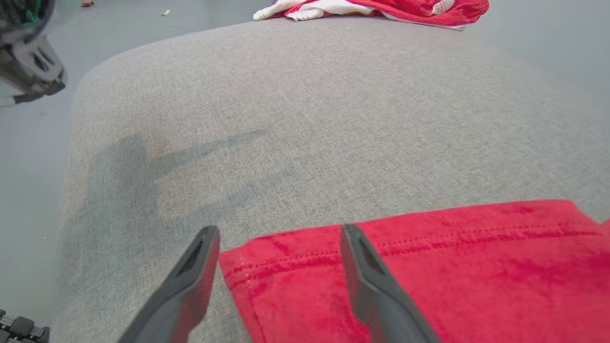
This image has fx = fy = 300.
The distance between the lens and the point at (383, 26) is 41 cm.
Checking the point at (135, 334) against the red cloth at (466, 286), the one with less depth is the point at (135, 334).
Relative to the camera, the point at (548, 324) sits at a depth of 12 cm.
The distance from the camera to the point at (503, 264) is 13 cm.
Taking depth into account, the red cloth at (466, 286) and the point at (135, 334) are 12 cm apart.
